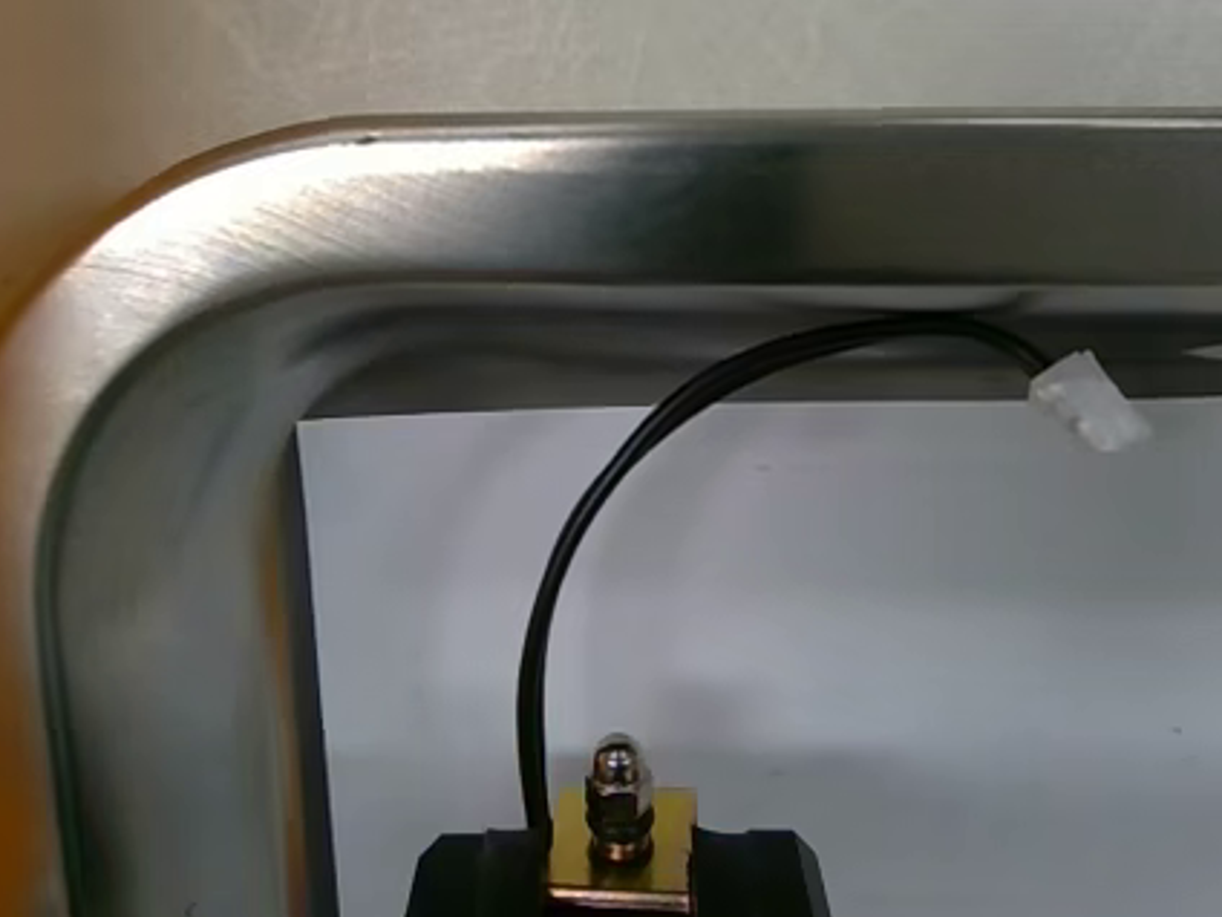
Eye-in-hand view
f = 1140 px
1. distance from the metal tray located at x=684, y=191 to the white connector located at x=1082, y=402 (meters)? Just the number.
0.05
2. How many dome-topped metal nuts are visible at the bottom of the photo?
Just one
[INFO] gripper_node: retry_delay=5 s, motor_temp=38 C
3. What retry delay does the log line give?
The log line gives a retry delay of 5 s.
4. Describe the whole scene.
A shiny metal tray with a rounded corner fills most of the view, with a flat pale sheet lying inside it. A cable curves across the sheet and ends in a small plastic plug near the tray's far wall. At the bottom edge, part of a dark device with metal hardware can be seen.
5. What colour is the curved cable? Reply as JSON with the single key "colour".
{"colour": "black"}
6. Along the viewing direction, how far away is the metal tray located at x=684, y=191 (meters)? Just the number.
0.08
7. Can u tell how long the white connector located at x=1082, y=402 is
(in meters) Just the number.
0.01
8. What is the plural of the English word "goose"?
Geese
